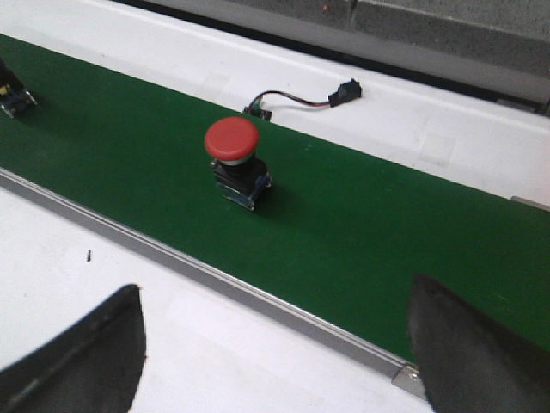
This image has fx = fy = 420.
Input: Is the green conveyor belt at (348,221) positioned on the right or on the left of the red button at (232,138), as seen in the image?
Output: Right.
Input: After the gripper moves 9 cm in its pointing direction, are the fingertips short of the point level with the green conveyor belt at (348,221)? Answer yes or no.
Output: Yes.
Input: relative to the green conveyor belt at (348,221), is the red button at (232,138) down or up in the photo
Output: Up.
